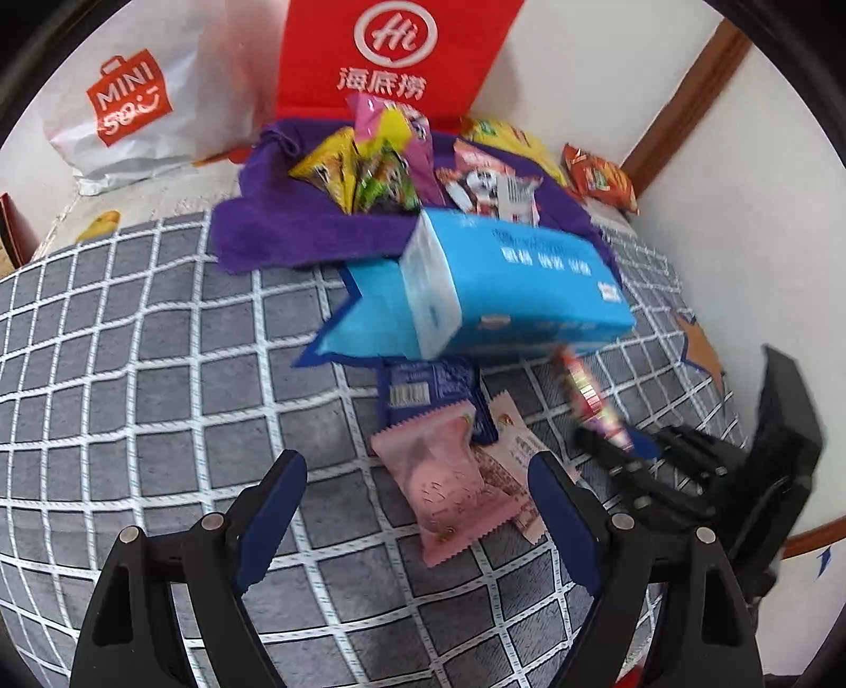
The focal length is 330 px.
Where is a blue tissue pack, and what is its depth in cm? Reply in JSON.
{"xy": [412, 388], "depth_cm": 17.4}
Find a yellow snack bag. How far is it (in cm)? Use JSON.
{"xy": [330, 165], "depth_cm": 20.6}
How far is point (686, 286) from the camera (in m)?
0.479
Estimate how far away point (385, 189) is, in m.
0.205
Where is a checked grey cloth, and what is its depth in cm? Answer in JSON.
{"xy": [151, 392], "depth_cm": 13.6}
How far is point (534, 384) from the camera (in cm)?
21.3
